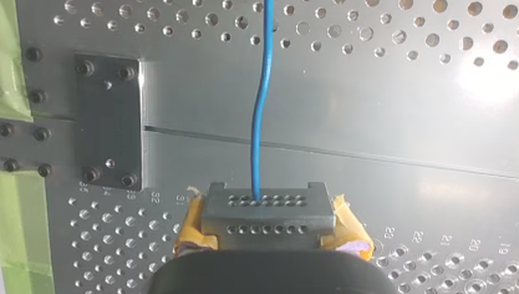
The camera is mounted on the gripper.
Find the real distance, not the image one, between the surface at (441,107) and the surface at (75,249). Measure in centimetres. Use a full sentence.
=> The surface at (441,107) and the surface at (75,249) are 30.8 centimeters apart.
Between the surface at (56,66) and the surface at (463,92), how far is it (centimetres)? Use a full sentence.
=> The segment joining the surface at (463,92) and the surface at (56,66) has a length of 28.0 centimeters.
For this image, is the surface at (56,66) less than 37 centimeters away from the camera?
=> yes
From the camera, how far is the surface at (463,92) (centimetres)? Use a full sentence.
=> The range from the camera to the surface at (463,92) is 23.9 centimeters.
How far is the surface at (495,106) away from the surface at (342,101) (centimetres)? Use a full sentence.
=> The straight-line distance between the surface at (495,106) and the surface at (342,101) is 9.5 centimeters.
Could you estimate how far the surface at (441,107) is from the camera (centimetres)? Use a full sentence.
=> Relative to the camera, the surface at (441,107) sits at a depth of 24.4 centimeters.
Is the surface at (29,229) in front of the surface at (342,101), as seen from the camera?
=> no
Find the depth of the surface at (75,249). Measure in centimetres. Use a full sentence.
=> The surface at (75,249) has a depth from the camera of 32.1 centimeters.
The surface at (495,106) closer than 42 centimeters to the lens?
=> yes
